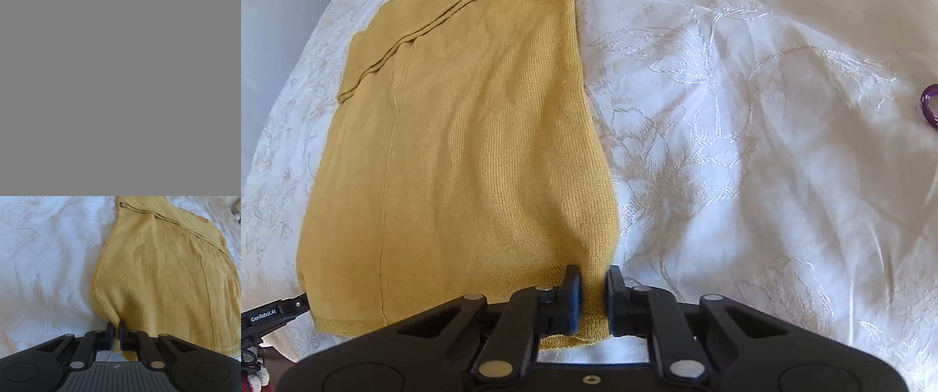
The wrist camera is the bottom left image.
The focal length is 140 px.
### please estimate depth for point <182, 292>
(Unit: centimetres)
approximately 20.9 cm

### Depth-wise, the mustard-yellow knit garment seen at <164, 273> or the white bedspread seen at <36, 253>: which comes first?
the white bedspread

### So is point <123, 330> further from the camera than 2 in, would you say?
yep

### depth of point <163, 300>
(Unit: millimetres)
approximately 188 mm

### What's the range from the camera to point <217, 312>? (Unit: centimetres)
approximately 21.5 cm

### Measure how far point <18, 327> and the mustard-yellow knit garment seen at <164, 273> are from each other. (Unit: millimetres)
approximately 221 mm

